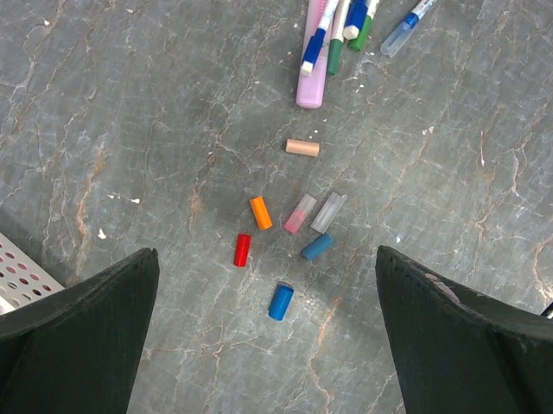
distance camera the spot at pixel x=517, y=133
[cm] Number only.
36.1
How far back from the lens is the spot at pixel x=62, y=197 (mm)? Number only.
355
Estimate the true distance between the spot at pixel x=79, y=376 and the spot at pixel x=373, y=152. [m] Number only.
0.320
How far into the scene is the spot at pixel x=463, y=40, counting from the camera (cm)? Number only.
35.4
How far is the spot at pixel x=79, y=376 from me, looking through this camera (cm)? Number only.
8.6
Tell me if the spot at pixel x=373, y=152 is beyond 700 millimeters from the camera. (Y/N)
N
